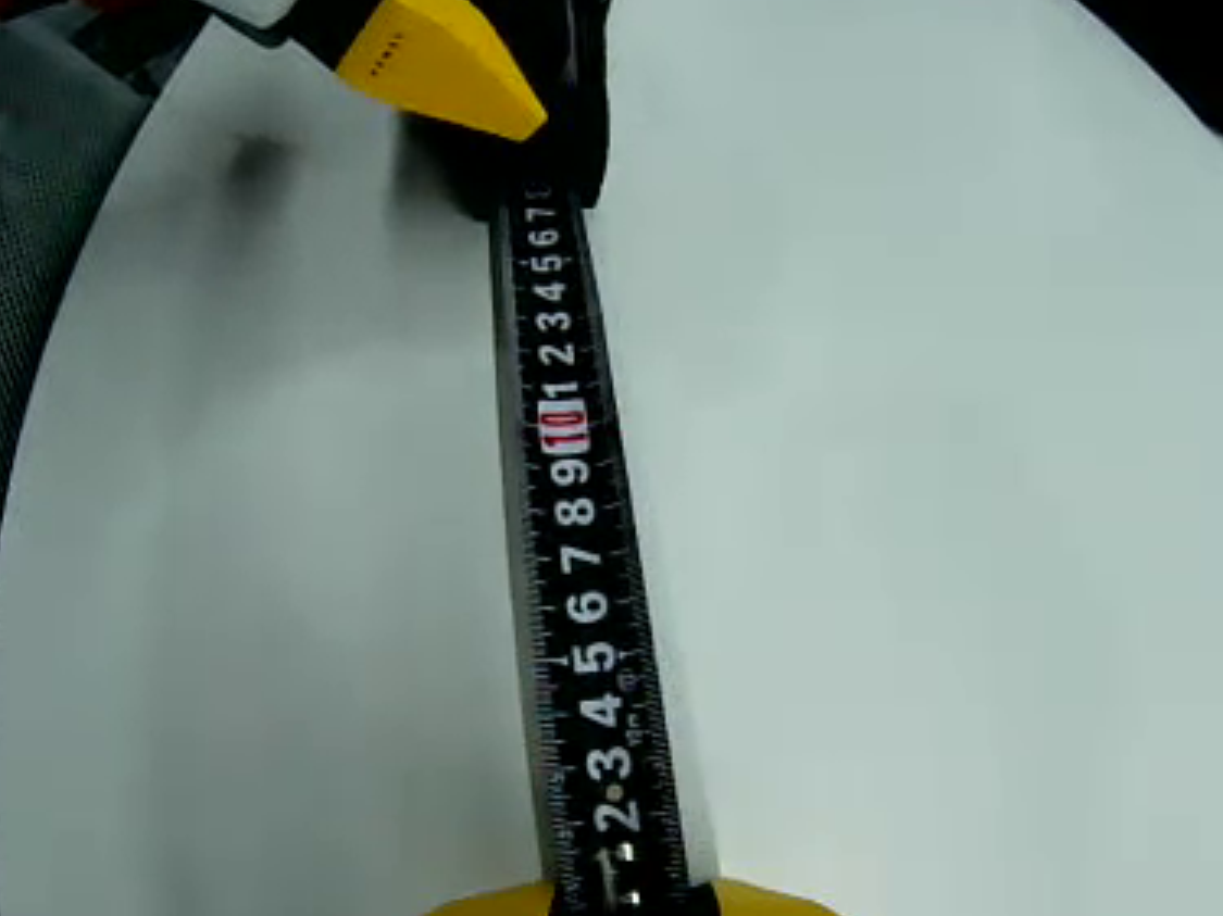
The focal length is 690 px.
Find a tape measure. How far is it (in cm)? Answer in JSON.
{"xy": [585, 640], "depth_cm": 12.2}
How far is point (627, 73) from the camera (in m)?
0.20
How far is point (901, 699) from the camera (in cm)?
14.0
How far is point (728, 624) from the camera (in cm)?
14.5
